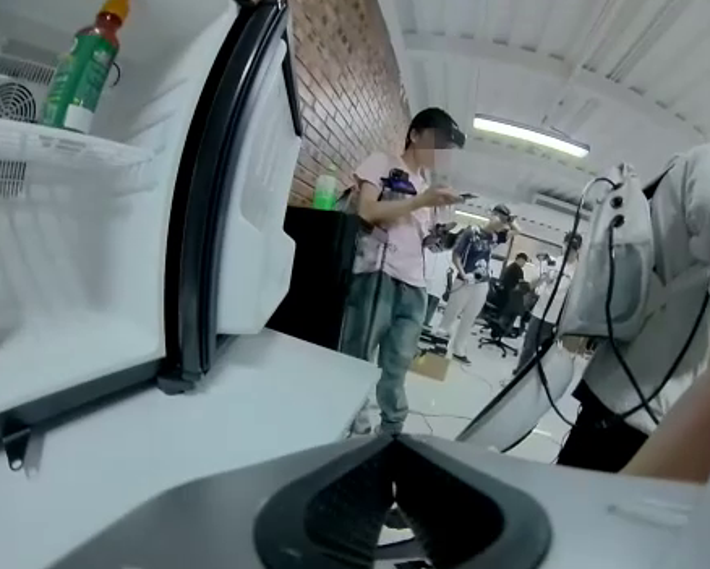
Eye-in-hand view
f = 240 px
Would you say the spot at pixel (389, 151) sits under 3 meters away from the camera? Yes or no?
Yes.
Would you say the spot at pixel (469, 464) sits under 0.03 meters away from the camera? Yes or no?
No.
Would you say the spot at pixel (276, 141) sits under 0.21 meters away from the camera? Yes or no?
No.
